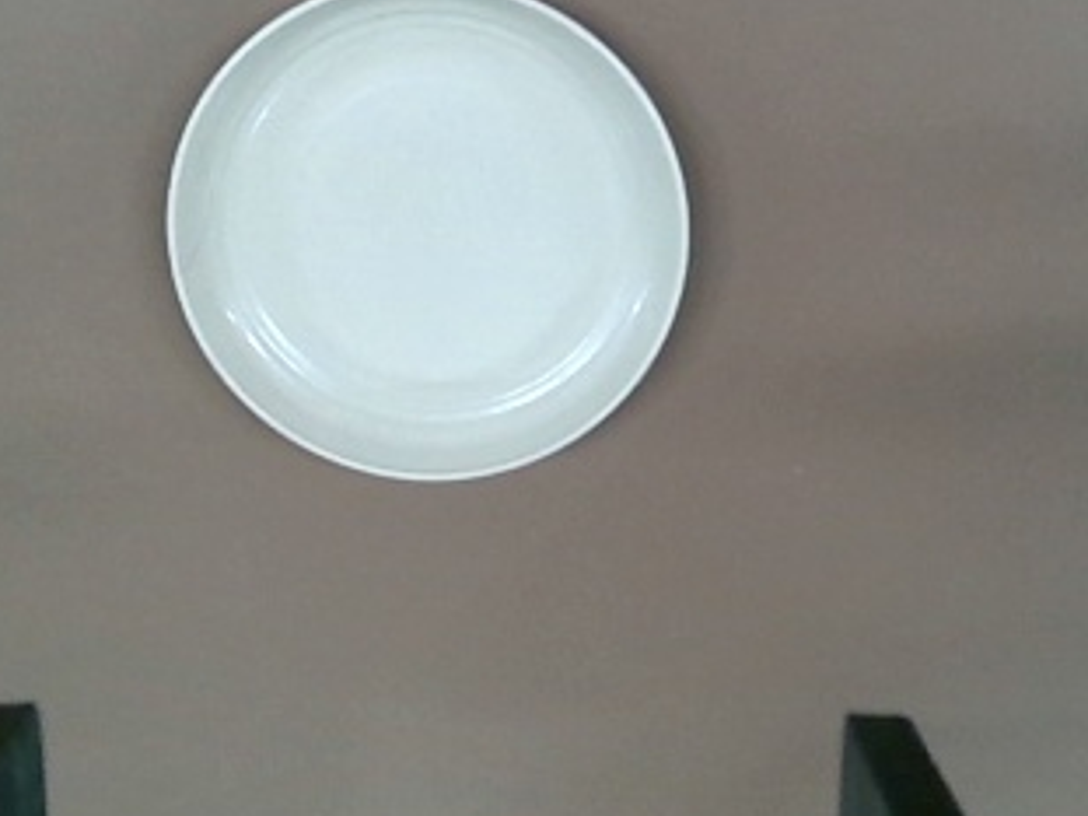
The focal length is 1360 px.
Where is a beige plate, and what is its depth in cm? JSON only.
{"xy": [432, 225], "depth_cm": 53.3}
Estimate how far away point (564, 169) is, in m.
0.526
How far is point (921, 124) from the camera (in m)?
0.522
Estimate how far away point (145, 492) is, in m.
0.569
